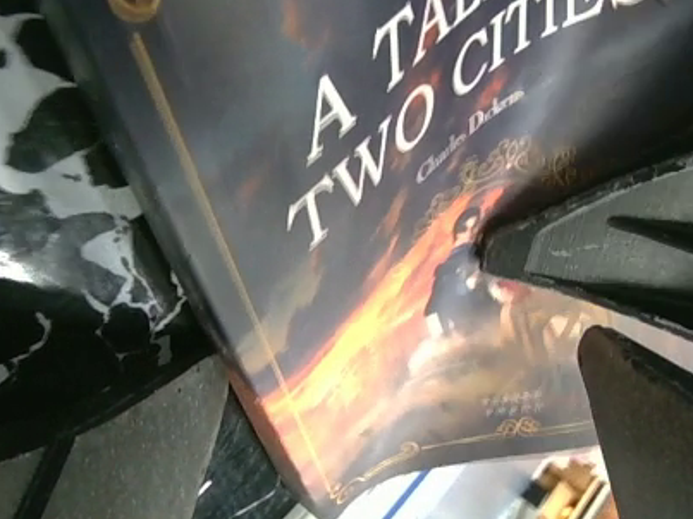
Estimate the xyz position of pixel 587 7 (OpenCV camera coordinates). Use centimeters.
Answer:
(5.4, -5.7, 14.4)

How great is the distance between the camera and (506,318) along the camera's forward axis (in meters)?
0.203

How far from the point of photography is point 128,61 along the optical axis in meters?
0.086

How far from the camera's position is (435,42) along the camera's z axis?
0.393 feet

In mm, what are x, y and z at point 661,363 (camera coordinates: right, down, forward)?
(52, 17, 107)

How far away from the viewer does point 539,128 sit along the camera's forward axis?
0.162 metres

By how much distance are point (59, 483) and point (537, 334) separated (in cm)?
15.8

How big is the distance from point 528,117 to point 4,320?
11.7cm

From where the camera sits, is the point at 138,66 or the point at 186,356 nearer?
the point at 138,66

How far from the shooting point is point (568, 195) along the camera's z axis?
0.179 m

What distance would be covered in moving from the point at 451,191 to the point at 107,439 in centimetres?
9.1

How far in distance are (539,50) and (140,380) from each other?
0.107 meters

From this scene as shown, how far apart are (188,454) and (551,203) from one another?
11.1 cm

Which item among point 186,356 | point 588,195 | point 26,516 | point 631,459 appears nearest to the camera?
point 26,516

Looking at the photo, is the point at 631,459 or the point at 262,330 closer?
the point at 631,459

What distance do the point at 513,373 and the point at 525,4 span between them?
4.97 inches

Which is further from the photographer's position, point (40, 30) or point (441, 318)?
point (441, 318)

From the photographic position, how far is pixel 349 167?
4.83 inches

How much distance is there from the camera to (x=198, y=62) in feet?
0.298

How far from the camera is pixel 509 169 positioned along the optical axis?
0.544 feet

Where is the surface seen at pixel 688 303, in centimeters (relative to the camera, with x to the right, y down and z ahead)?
(9.1, 1.2, 17.0)

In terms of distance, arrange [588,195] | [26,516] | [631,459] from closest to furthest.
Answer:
[26,516]
[631,459]
[588,195]

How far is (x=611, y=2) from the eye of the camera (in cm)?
14.7
